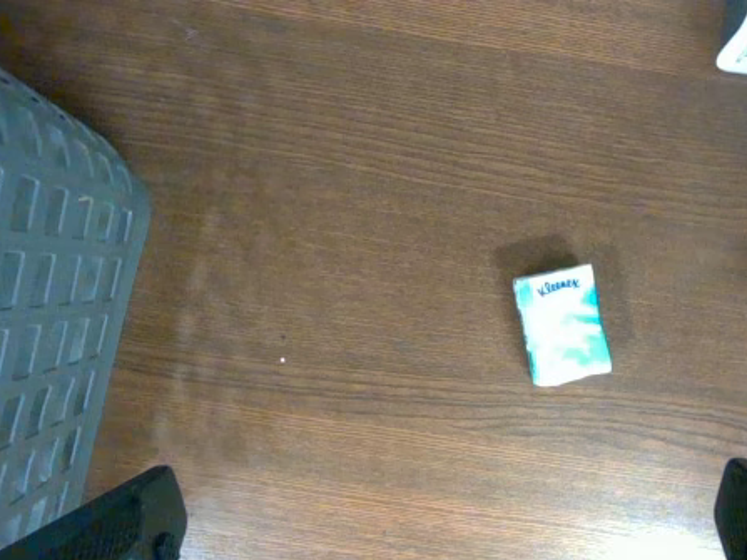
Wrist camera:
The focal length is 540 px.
- Any idea how far the small Kleenex pack near (558, 293) is from the grey basket near (30, 193)?
Options: 18.3 centimetres | 29.0 centimetres
- 29.0 centimetres
- Teleop here, how wide is the small Kleenex pack near (558, 293) so I can set the jaws?
Options: 9.3 centimetres | 5.0 centimetres
- 5.0 centimetres
- Work out which of the small Kleenex pack near (558, 293) and the grey basket is closer to the camera.
Options: the grey basket | the small Kleenex pack
- the grey basket
- What is the length of the small Kleenex pack near (558, 293) at its widest or tallest, whichever is longer?
Options: 7.3 centimetres | 11.2 centimetres
- 7.3 centimetres
